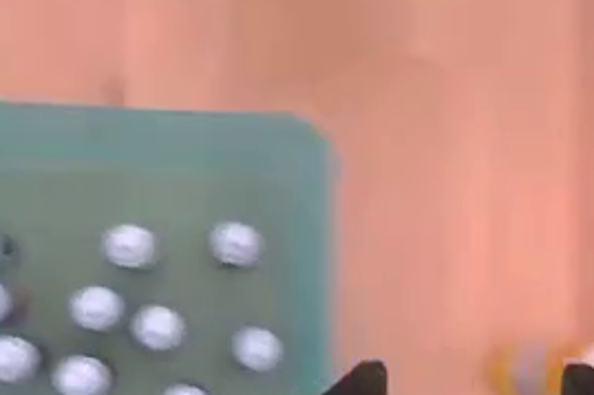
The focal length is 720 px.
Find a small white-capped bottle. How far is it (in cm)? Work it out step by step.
Position in the image: (98, 305)
Endpoints: (69, 307), (124, 307)
Size in pixels = 124 − 69 = 55 px
Physical size ≈ 2.1 cm
Distance = focal length × physical size ÷ size in pixels = 720 × 2.1 ÷ 55 = 27.5 cm
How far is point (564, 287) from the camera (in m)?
0.391
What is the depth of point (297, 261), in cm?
35.2
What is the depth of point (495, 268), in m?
0.381
